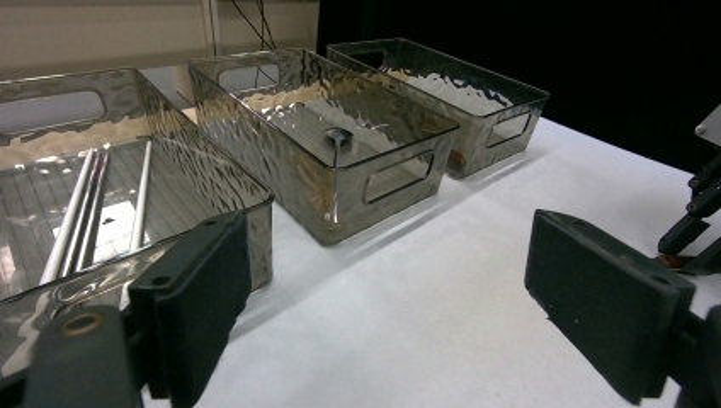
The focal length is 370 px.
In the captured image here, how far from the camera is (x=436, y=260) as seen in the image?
0.304m

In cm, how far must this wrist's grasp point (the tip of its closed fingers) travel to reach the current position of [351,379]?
14.1

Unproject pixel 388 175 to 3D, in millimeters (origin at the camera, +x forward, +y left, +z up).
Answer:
(394, -30, 30)

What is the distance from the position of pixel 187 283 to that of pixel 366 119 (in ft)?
1.280

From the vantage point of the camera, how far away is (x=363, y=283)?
0.277 m

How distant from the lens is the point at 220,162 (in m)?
0.271

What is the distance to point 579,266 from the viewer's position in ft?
0.256

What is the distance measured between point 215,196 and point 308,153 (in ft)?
0.311

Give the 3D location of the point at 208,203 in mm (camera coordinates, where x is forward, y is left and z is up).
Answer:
(322, 133, 1)

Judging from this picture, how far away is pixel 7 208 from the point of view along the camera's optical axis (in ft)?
0.961

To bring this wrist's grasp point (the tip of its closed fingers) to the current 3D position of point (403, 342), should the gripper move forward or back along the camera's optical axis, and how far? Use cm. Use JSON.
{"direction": "forward", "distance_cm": 12.6}

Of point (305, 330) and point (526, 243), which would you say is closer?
point (305, 330)

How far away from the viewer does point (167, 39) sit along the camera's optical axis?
3.613ft

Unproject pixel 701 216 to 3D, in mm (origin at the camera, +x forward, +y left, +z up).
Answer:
(318, -296, -11)

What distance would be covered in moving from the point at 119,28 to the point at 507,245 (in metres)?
1.166

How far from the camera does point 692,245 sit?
0.361m

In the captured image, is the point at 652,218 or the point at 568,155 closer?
the point at 652,218

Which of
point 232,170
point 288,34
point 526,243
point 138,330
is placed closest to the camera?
point 138,330

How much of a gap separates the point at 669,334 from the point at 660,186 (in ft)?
1.656

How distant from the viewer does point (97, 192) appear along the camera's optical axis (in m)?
0.317

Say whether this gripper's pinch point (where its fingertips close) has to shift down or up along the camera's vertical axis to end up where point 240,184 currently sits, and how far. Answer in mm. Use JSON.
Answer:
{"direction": "up", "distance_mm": 21}

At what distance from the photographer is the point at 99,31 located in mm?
980

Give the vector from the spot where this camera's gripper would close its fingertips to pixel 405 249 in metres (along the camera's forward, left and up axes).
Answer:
(0.198, -0.029, -0.030)

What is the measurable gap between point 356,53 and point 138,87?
1.010 ft

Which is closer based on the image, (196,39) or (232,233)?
(232,233)

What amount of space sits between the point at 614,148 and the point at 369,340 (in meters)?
0.491

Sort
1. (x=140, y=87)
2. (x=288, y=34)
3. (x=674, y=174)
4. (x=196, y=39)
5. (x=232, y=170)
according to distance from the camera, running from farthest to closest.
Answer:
(x=288, y=34) > (x=196, y=39) > (x=674, y=174) > (x=140, y=87) > (x=232, y=170)
